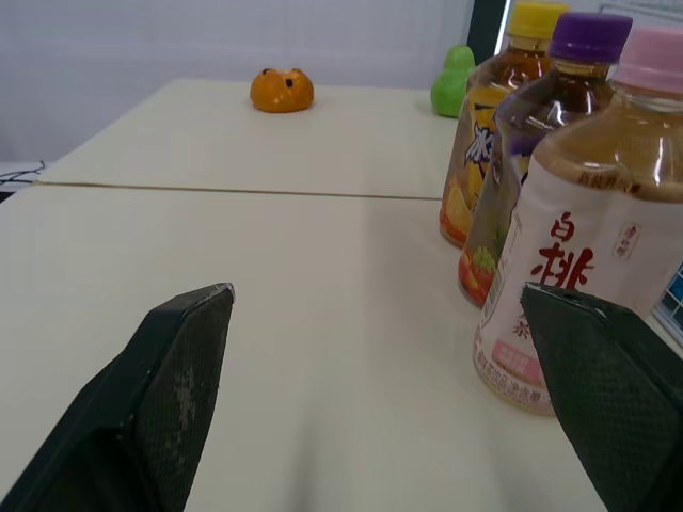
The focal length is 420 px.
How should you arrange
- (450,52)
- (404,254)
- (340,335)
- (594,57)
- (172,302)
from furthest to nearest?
(450,52), (404,254), (340,335), (594,57), (172,302)

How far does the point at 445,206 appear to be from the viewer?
0.298 metres

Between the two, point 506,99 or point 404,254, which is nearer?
point 506,99

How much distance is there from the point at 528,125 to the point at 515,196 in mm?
33

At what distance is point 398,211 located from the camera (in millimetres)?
341

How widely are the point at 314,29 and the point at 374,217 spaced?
1.915 feet

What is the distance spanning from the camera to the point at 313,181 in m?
0.380

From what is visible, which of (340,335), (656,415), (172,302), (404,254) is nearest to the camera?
(656,415)

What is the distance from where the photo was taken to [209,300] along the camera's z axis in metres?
0.087

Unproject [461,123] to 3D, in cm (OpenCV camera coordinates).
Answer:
(7.5, -8.5, 26.8)

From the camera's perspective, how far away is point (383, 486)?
0.167 metres

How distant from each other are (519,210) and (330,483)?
132 mm

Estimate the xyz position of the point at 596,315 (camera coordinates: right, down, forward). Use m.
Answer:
(0.046, 0.011, 0.076)

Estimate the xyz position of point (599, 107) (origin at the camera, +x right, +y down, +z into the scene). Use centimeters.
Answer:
(11.1, -6.5, 18.1)

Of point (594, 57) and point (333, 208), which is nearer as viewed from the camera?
point (594, 57)

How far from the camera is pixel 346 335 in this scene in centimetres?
23.3

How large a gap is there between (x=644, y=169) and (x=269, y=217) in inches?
9.94

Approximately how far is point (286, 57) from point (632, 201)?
30.49 inches

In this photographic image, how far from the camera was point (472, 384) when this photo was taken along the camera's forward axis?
211mm

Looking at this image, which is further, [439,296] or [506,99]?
[439,296]

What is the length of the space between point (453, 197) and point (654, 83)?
16.0 centimetres

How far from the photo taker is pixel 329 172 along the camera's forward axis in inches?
15.66

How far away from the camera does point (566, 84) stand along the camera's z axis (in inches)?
7.25
